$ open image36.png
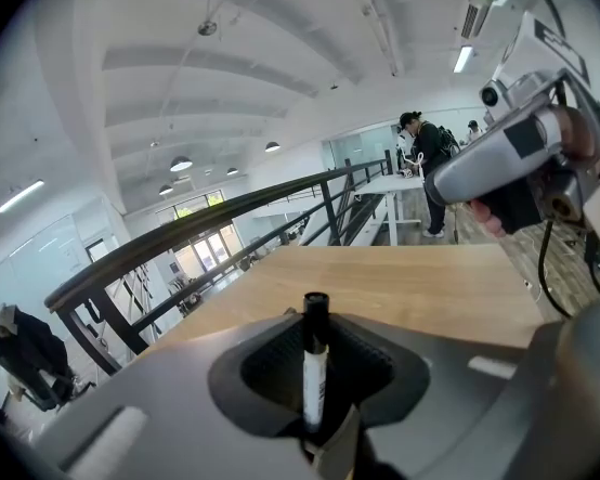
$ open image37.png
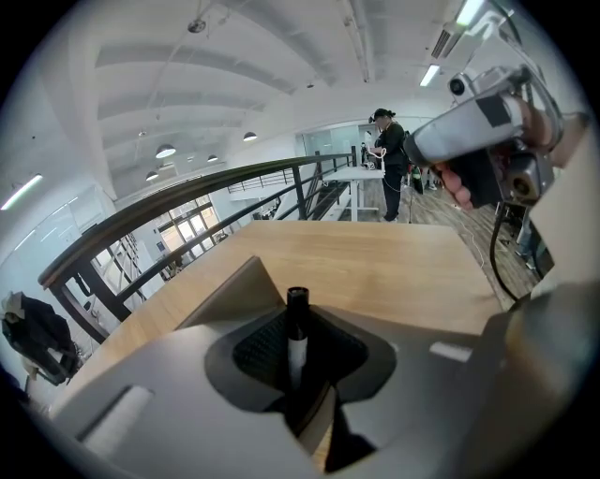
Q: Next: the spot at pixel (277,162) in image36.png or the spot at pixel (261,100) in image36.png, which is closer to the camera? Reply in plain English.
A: That would be the spot at pixel (261,100) in image36.png.
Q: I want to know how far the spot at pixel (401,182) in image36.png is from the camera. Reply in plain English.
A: About 135 cm.
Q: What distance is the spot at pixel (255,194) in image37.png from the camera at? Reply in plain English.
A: 680 cm.
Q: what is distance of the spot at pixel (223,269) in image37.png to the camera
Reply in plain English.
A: Approximately 35 cm.
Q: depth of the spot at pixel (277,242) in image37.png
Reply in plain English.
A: About 43 cm from the camera.
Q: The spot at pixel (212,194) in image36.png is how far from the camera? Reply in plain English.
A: 667 cm, roughly.
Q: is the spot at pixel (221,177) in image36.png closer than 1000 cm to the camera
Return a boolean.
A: true
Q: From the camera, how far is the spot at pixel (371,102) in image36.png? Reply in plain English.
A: Maybe 365 cm.
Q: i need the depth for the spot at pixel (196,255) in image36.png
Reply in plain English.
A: Somewhere near 691 cm.
